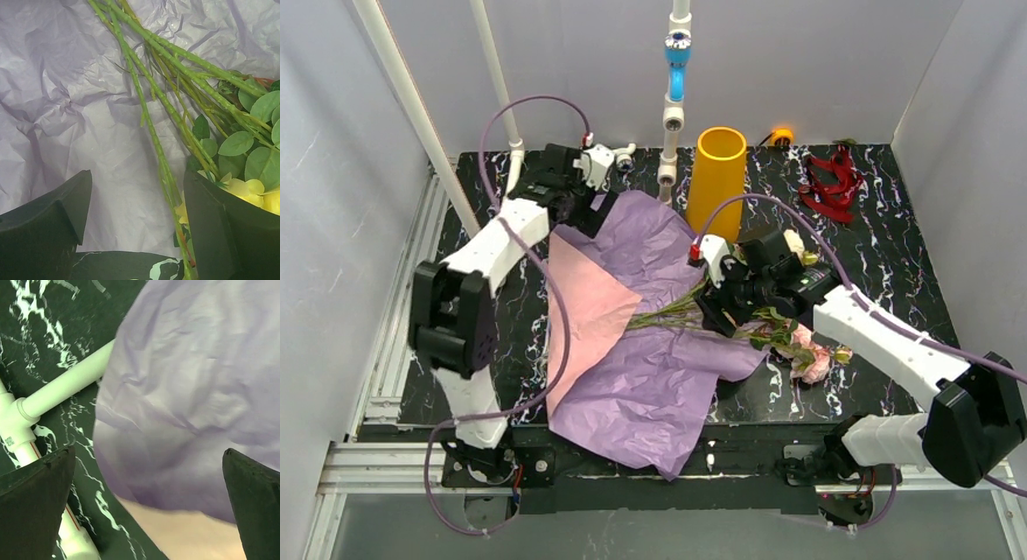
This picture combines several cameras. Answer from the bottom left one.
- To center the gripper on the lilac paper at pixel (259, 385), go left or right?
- Right
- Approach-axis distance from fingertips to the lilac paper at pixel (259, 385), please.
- 8 cm
